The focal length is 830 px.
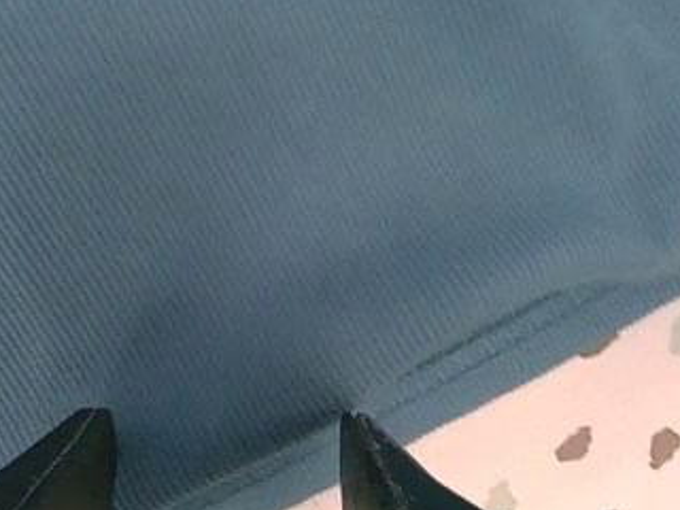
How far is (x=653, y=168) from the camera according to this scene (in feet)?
0.572

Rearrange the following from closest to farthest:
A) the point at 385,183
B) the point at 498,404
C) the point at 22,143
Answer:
1. the point at 22,143
2. the point at 385,183
3. the point at 498,404

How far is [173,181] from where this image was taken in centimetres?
14.8

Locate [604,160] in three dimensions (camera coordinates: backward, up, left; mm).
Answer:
(-171, 19, -52)

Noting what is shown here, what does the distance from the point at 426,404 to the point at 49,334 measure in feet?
0.260

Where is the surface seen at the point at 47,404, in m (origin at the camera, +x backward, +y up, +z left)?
(-0.154, -0.029, 0.056)

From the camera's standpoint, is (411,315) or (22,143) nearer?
(22,143)

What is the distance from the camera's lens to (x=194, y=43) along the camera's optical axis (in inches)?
5.55

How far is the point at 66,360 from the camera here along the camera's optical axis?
15.2 cm

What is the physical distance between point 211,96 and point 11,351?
6.0 cm

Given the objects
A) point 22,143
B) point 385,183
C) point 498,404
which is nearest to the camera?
point 22,143

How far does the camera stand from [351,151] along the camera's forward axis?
155mm

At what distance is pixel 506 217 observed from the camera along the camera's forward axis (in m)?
0.169

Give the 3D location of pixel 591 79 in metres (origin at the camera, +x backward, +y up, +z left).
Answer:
(-0.164, 0.033, -0.048)

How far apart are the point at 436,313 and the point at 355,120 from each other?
0.144 ft

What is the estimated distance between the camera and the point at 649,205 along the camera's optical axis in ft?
0.582

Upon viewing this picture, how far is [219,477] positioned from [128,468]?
0.019 m

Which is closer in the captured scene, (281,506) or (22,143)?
(22,143)

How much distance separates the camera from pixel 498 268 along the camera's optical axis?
172 millimetres

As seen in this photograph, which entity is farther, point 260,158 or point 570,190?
point 570,190

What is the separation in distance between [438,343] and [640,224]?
4.9 centimetres

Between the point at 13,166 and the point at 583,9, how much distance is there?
0.351 feet

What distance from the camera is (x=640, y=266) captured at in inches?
7.17
